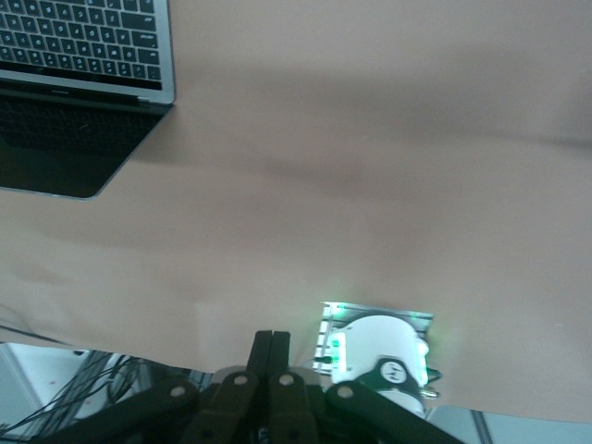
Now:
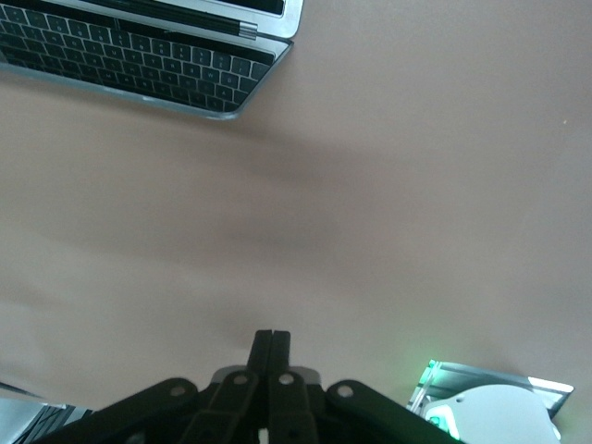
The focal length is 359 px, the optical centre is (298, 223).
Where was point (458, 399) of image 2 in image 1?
[349, 327]
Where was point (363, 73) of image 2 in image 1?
[224, 119]
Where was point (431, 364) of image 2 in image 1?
[329, 305]
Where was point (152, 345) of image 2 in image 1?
[134, 304]
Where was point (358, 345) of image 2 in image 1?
[273, 295]
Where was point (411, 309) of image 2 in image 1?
[301, 268]
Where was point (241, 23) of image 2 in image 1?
[139, 97]
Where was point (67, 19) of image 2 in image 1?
[31, 104]
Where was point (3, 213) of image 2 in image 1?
[18, 224]
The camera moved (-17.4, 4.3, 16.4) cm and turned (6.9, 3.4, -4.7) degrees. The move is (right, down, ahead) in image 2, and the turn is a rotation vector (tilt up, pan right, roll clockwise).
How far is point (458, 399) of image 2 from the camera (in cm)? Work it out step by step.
Same point in image 1: (349, 327)
Lens distortion: small
Corrected for the turn = (349, 327) rotated by (-6.9, -3.4, 4.7) degrees = (318, 378)
Disparity in x = 318 - 458 = -140 px
Pixels from centre = 318 - 298 = 20 px
Depth = (focal length · move right - pixels from centre · move ahead) / disparity = (359 · (-17.4) - 20 · 16.4) / (-140) = (-6246.6 - 328) / (-140) = -6574.6 / (-140) = 47.0 cm
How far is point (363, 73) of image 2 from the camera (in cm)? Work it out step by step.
Same point in image 1: (224, 119)
Lens distortion: small
Corrected for the turn = (224, 119) rotated by (-6.9, -3.4, 4.7) degrees = (211, 157)
Disparity in x = 211 - 363 = -152 px
Pixels from centre = 211 - 298 = -87 px
Depth = (focal length · move right - pixels from centre · move ahead) / disparity = (359 · (-17.4) - (-87) · 16.4) / (-152) = (-6246.6 - (-1426.8)) / (-152) = -4819.8 / (-152) = 31.7 cm
